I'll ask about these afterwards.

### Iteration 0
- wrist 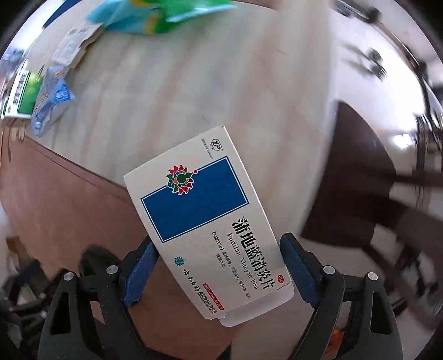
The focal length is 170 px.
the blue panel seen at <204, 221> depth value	10 cm

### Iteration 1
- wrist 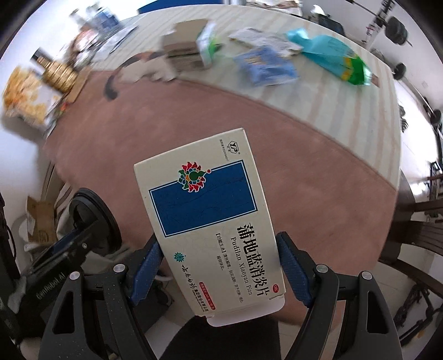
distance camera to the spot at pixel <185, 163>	9 cm
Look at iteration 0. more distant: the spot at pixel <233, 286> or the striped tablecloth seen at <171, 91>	The striped tablecloth seen at <171, 91>
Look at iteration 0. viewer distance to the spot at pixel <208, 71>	13 cm
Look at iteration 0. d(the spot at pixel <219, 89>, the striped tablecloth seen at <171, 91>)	4 cm
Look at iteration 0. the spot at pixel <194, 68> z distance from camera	13 cm
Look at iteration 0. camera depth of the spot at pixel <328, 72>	13 cm
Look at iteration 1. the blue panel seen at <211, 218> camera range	9 cm
